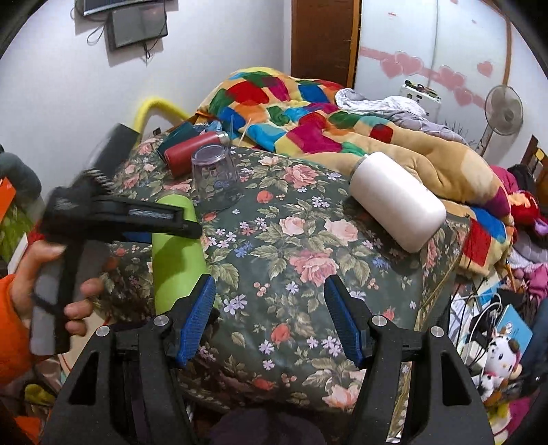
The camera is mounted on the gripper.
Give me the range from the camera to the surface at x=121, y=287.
~33.3 centimetres
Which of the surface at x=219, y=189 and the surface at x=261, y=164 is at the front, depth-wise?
the surface at x=219, y=189
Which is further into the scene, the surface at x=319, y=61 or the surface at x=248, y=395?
the surface at x=319, y=61
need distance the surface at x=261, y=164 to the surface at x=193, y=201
~14.1 centimetres
